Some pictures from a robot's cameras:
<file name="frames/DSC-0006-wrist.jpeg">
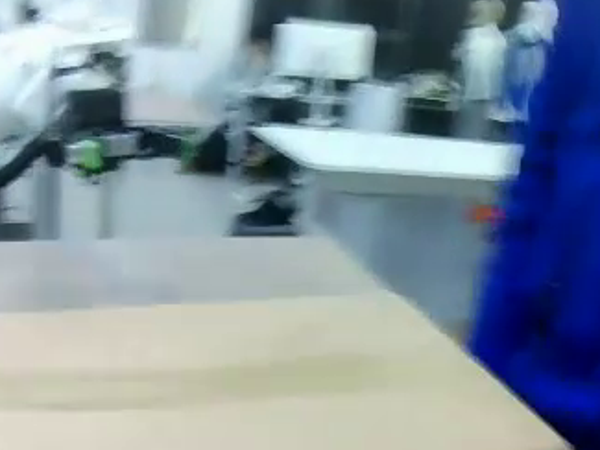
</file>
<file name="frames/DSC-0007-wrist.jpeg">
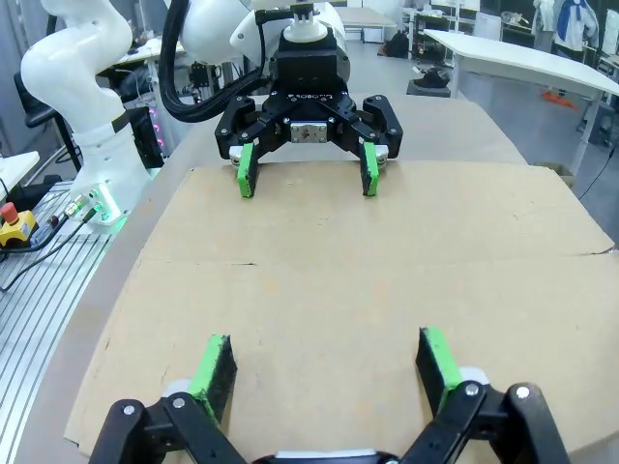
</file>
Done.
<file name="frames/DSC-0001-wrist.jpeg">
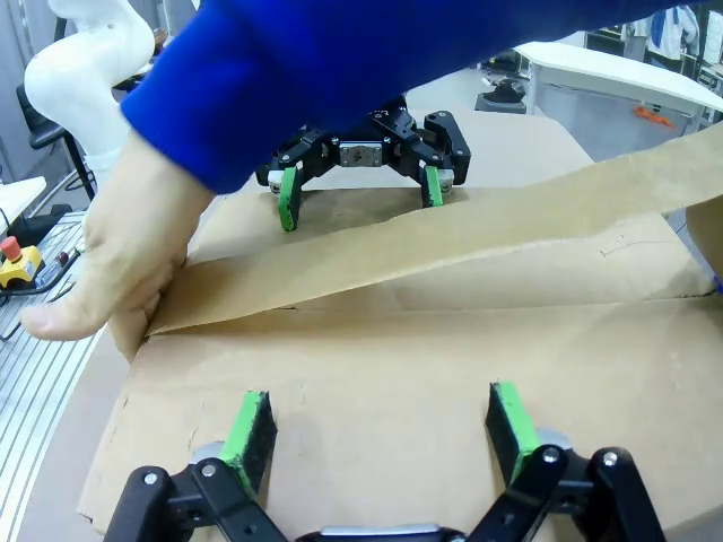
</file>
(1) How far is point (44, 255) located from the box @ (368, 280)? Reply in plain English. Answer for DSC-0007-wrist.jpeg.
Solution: In the real scene, point (44, 255) and the box @ (368, 280) are separated by 0.69 m, point to point.
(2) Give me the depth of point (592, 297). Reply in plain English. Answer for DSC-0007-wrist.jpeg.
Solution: Point (592, 297) lies at roughly 0.17 m from the camera.
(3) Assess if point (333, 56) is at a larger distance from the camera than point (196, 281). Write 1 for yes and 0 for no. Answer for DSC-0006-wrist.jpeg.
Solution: 1
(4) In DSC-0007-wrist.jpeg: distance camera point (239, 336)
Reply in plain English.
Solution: Point (239, 336) has a depth from the camera of 0.16 m.
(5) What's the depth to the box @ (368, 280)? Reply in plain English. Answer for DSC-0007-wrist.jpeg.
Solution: Along the camera's viewing axis, the box @ (368, 280) is 0.18 m out.
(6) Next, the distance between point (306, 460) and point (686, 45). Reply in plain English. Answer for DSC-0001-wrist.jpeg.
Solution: The direct distance between point (306, 460) and point (686, 45) works out to 5.37 m.
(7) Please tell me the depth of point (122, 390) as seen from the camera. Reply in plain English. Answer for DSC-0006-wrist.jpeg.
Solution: Measured from the camera, point (122, 390) is 0.38 m away.
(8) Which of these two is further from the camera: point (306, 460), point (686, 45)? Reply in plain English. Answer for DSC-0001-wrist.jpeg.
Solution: For point (306, 460) versus point (686, 45), the deeper object is point (686, 45).
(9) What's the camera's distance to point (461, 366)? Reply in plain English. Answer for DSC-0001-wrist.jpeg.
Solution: Point (461, 366) appears at a camera distance of 0.16 m.
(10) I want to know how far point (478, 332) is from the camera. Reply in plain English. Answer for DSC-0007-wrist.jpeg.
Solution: Seen from the camera, point (478, 332) lies at a depth of 0.16 m.
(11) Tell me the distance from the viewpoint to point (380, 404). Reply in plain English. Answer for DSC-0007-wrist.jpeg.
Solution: The image puts point (380, 404) at a depth of 0.13 m.
